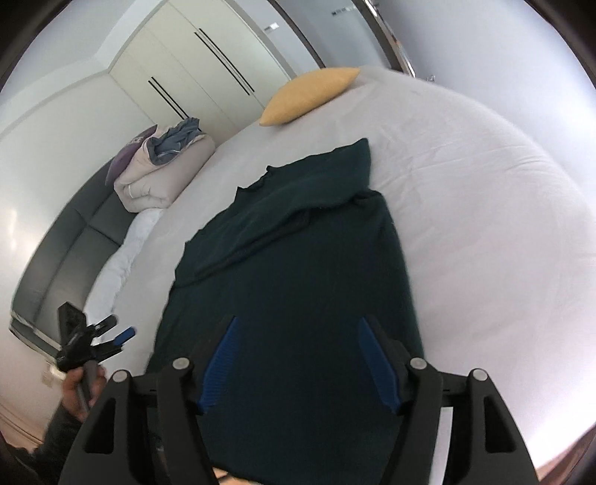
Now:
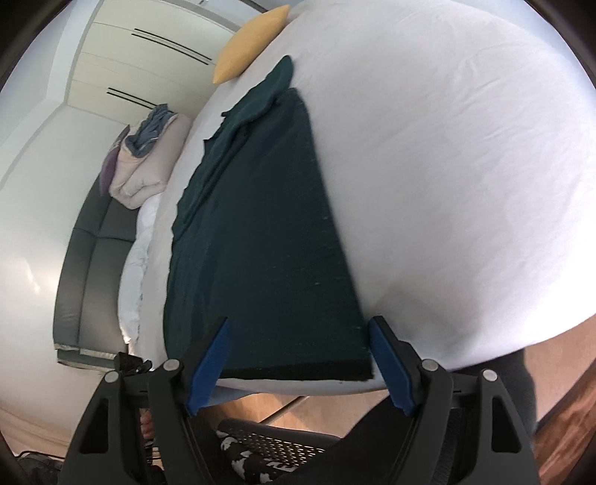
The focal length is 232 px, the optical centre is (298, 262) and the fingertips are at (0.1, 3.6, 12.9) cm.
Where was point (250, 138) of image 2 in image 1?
[311, 227]
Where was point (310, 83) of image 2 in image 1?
[401, 197]
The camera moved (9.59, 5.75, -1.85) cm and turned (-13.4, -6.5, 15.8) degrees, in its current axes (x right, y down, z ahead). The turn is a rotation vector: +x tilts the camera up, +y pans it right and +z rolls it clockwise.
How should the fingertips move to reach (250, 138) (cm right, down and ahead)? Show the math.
In image 1: (311, 227)
Lens distortion: too large to triangulate
Estimated depth ~ 28.2 cm
Right of the camera ~ -6.6 cm
Down from the camera ~ -17.1 cm
Offset = (right, down, depth) - fingertips = (-6.6, -17.1, 28.2) - (0.1, 3.6, 12.9) = (-6.7, -20.7, 15.3) cm
Between the fingers? no
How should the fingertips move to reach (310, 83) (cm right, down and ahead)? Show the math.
In image 1: (401, 197)
Lens distortion: too large to triangulate
Estimated depth ~ 21.8 cm
Right of the camera ~ 1.5 cm
Down from the camera ~ -21.6 cm
Offset = (right, down, depth) - fingertips = (1.5, -21.6, 21.8) - (0.1, 3.6, 12.9) = (1.4, -25.2, 8.9) cm
Between the fingers? no
